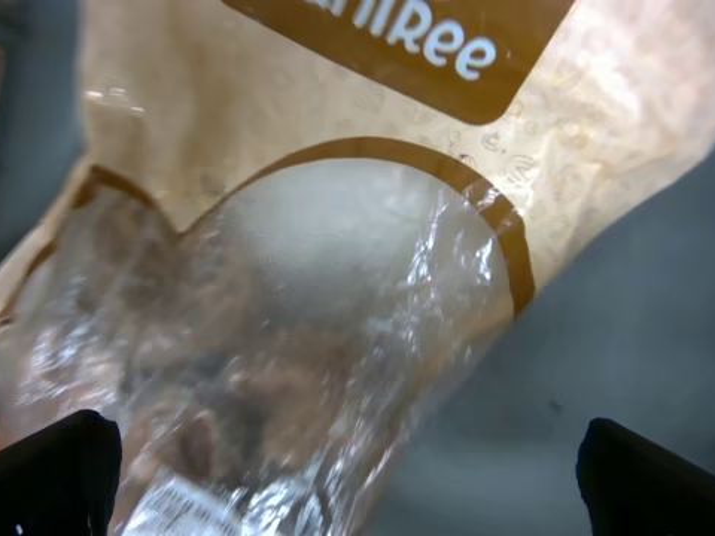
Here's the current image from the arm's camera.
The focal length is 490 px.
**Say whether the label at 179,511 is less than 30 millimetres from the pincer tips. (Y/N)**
N

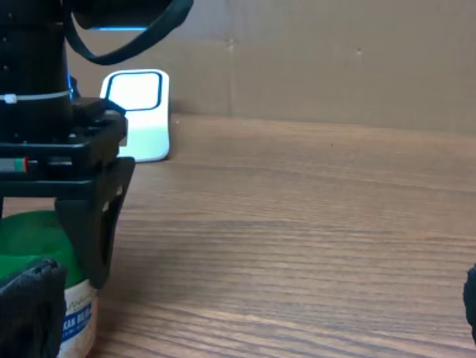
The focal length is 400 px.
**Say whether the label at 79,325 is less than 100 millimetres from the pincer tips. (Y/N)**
N

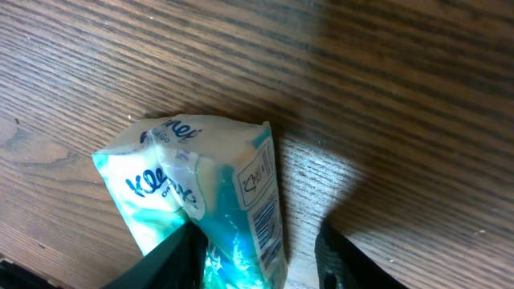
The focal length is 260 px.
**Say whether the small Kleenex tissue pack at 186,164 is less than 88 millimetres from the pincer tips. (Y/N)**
Y

